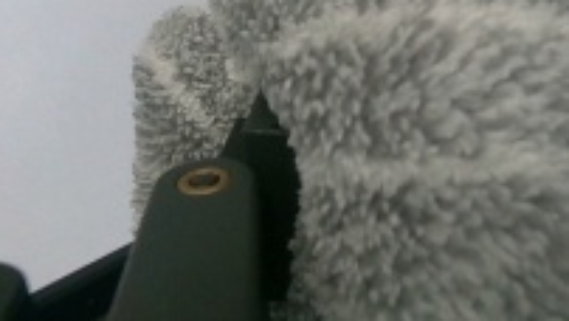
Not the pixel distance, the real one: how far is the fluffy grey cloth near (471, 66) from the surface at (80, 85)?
145 mm

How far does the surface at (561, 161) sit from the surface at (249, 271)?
35 mm

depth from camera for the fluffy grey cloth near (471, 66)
65 mm

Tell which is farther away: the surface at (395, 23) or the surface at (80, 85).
the surface at (80, 85)

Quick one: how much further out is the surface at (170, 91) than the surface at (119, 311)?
54 mm

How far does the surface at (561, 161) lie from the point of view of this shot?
63 mm

